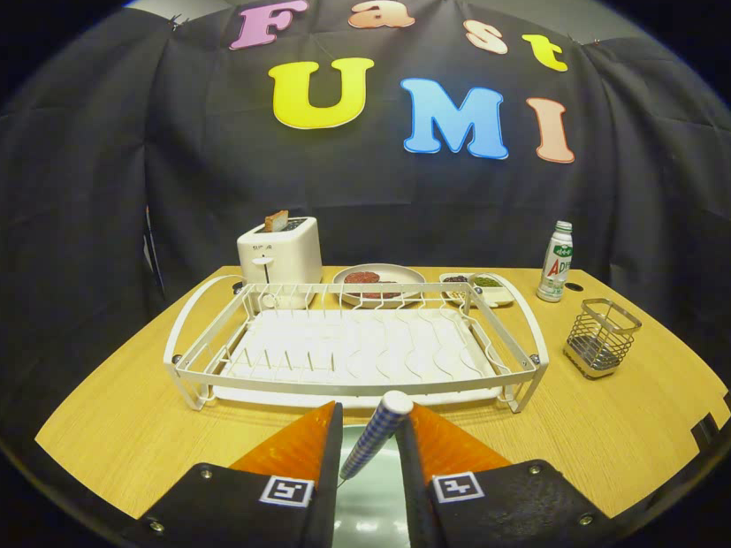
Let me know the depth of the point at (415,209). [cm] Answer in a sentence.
I'd estimate 82.8 cm.
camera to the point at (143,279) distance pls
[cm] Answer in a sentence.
I'd say 78.2 cm.
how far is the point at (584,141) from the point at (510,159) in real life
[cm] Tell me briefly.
39.0 cm or so.
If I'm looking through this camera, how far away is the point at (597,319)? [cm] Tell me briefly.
About 29.4 cm from the camera.
